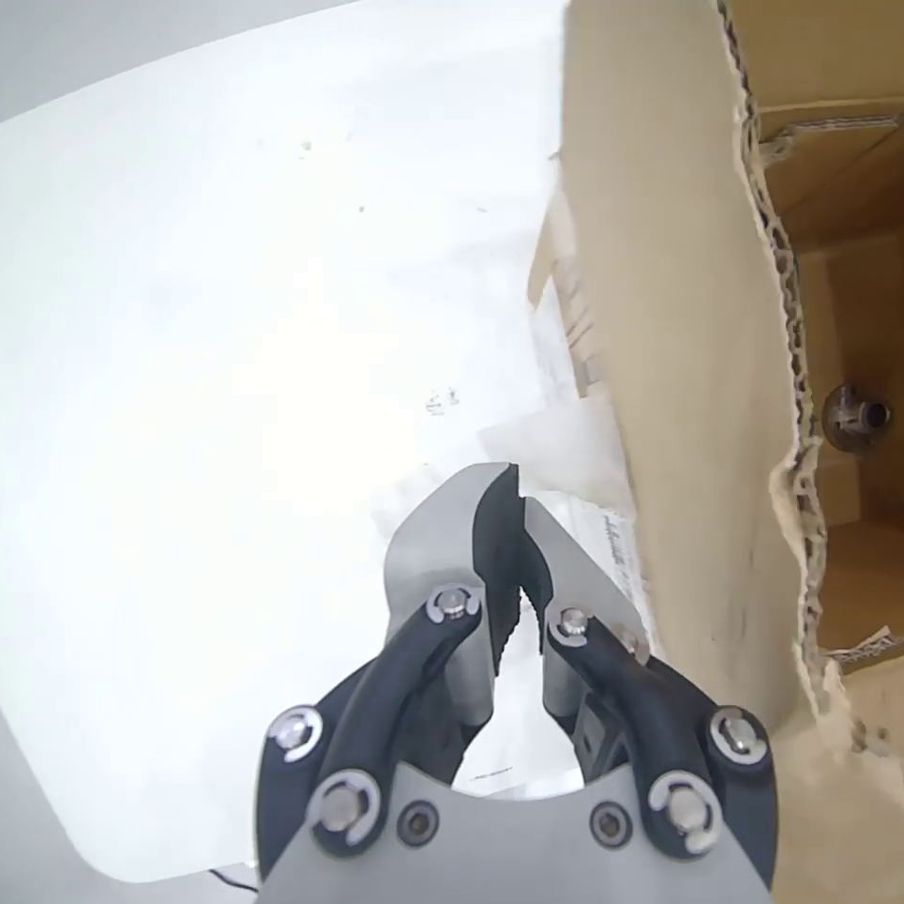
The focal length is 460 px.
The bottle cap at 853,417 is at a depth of 0.333 m.
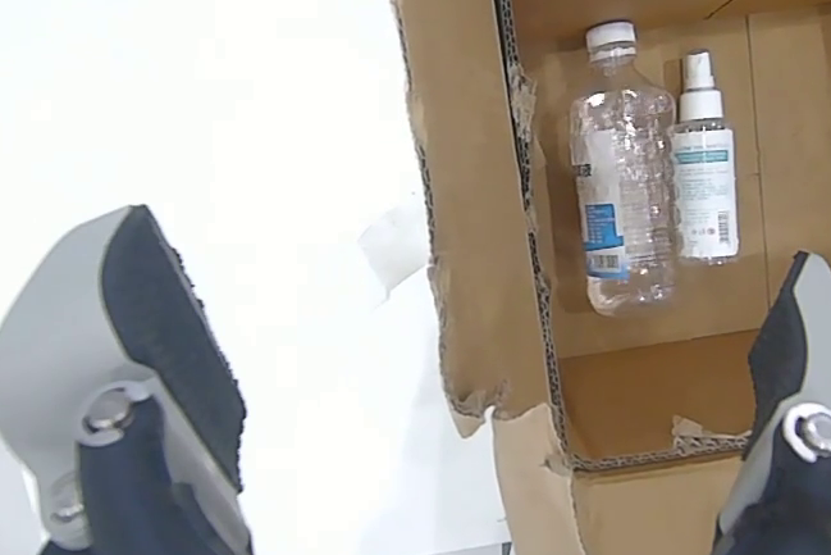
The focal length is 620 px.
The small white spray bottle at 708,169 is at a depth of 0.390 m.
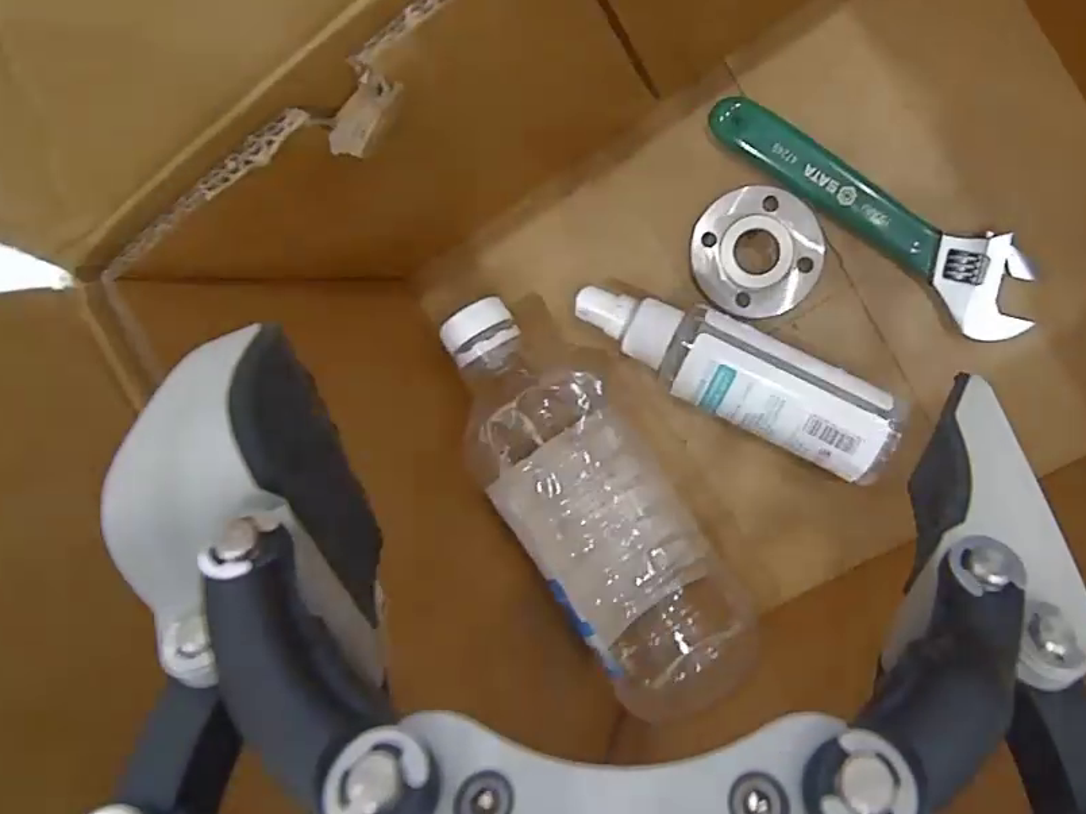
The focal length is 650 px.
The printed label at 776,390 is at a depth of 0.250 m.
